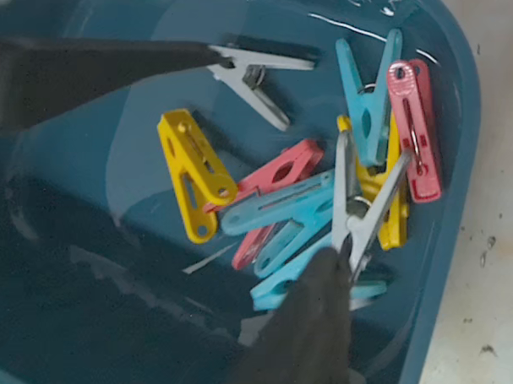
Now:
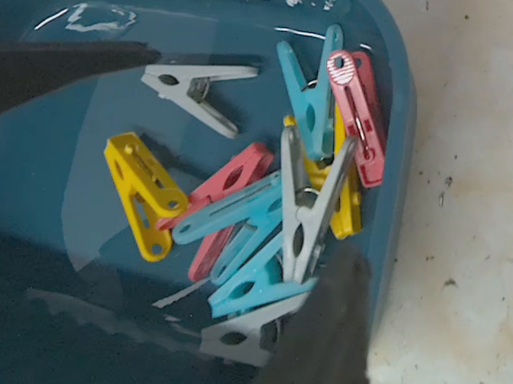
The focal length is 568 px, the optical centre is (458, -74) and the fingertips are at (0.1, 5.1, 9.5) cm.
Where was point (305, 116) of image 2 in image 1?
[361, 121]
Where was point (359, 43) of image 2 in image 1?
[420, 50]
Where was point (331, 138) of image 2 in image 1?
[385, 147]
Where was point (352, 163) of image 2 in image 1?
[404, 177]
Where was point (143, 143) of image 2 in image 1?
[195, 121]
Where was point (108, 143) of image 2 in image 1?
[162, 119]
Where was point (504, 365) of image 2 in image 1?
out of view
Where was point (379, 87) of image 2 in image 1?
[436, 103]
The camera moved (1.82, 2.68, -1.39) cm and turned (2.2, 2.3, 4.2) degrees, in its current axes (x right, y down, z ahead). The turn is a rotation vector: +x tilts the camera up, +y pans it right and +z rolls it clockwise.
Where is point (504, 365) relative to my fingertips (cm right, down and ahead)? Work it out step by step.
Match in image 1: out of view, so can't triangulate
Depth ≈ 22.0 cm
Right of the camera ≈ 1.8 cm
Down from the camera ≈ 15.9 cm
From the fingertips = (right, down, depth) − fingertips = (1.8, 15.9, 22.0) − (0.1, 5.1, 9.5) = (1.7, 10.8, 12.5) cm
Between the fingers? no
